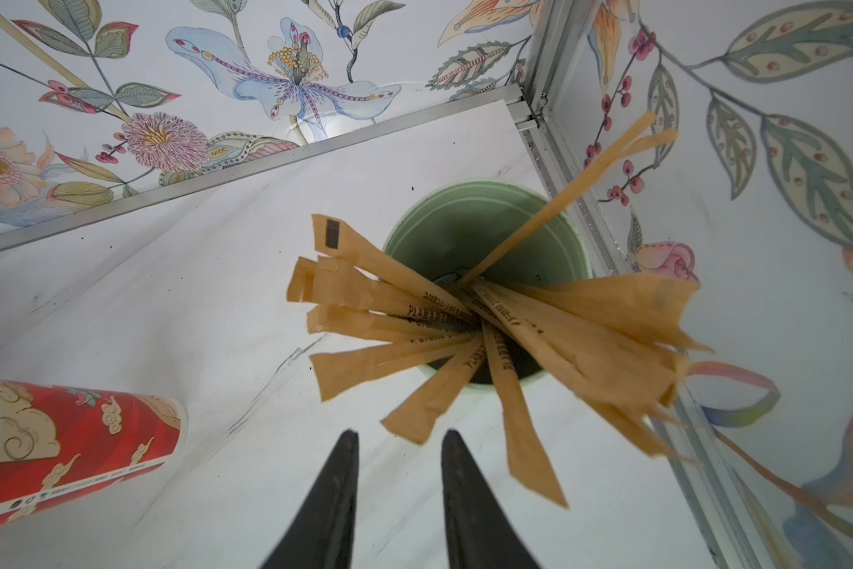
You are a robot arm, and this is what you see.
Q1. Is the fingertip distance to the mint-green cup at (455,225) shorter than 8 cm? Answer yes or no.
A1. no

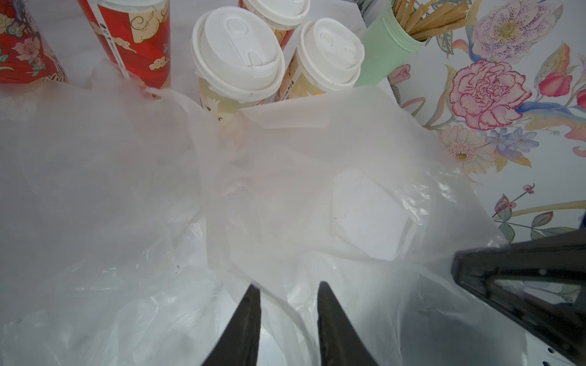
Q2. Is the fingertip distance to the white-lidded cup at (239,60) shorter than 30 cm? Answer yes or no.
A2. yes

